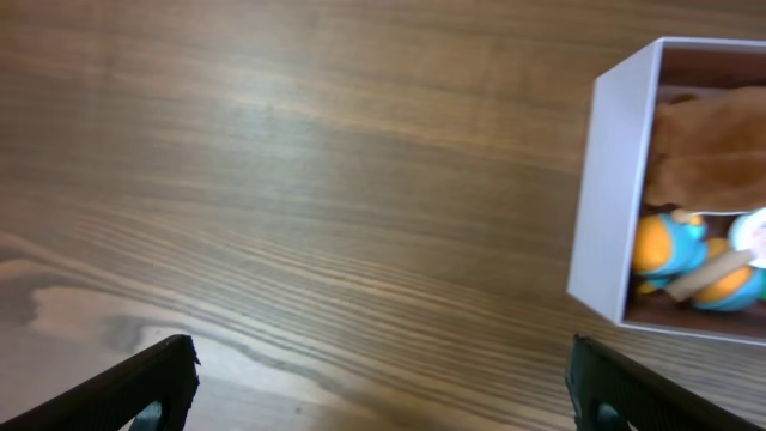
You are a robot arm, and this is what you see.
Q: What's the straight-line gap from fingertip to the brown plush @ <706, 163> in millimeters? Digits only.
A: 288
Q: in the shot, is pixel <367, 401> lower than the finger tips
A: yes
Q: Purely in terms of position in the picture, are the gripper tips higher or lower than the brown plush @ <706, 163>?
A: lower
